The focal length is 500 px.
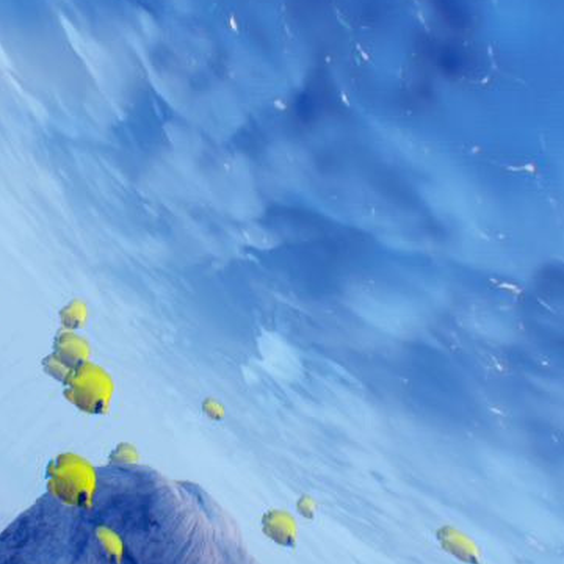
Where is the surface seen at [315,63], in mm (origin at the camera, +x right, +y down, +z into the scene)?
(504, -3706, 8662)

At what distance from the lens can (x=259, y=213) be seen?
1285 centimetres

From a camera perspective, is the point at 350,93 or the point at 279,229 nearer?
the point at 350,93

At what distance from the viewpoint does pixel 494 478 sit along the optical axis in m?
14.6

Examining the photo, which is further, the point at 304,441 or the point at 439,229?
the point at 304,441

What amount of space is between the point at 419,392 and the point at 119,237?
13.5 meters

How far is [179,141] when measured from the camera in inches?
507

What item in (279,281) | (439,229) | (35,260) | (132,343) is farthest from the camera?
(35,260)

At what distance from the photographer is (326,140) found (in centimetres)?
972

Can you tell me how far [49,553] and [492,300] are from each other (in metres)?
8.40

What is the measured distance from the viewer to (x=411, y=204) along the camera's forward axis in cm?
958

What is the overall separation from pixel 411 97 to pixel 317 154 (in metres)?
2.43

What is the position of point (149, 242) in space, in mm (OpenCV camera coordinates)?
(-5243, -1584, 18999)

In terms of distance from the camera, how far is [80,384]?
4.97m

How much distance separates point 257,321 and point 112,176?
730cm

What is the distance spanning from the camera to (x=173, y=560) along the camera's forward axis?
6585 millimetres

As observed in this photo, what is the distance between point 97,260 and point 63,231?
112 inches

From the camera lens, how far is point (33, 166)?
867 inches

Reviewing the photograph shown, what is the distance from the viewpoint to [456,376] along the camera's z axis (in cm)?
1240

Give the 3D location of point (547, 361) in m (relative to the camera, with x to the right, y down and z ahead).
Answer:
(4.78, 1.45, 10.26)

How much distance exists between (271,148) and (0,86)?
1381cm

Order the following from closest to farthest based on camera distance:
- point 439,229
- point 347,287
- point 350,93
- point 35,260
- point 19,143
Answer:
point 350,93
point 439,229
point 347,287
point 19,143
point 35,260

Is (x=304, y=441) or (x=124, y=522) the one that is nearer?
(x=124, y=522)
